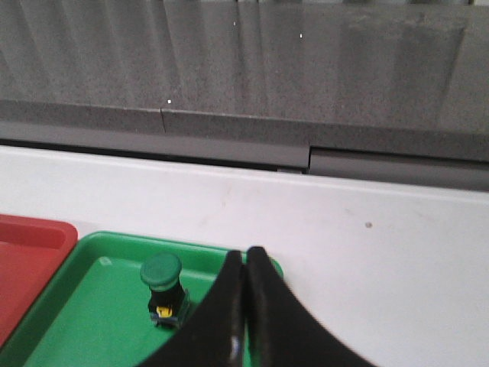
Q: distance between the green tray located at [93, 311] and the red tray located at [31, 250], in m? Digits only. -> 0.138
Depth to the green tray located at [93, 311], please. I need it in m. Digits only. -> 0.409
